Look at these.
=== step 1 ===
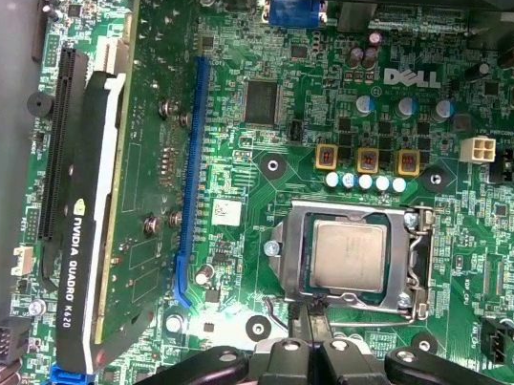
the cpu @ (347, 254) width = 3.1 centimeters
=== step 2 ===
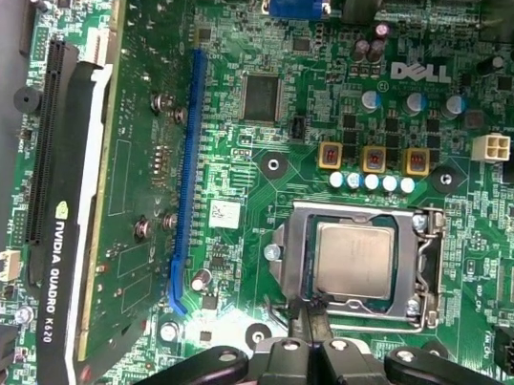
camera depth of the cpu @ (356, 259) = 15.8 centimeters
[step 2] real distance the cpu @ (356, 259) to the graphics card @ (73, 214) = 10.8 centimeters
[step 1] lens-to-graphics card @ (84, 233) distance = 10.7 centimeters
